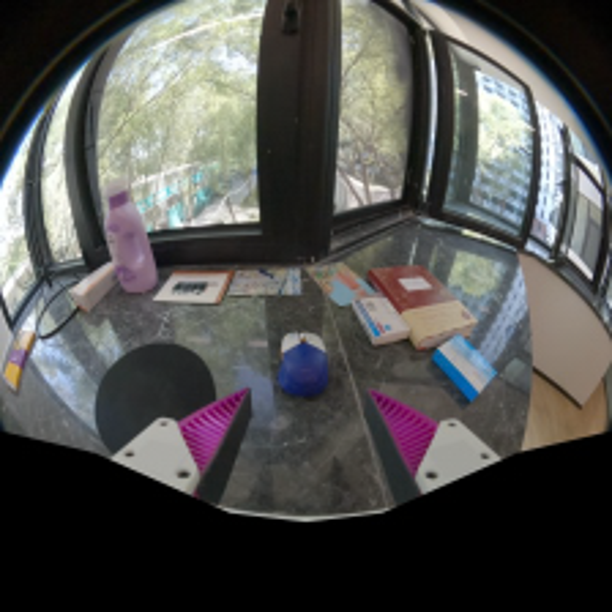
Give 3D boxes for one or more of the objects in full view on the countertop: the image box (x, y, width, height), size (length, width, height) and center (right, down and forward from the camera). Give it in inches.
1. blue computer mouse: [279, 333, 49, 63], [3.8, 2.3, 1.6], [-0.1, 3.0, 12.4] in

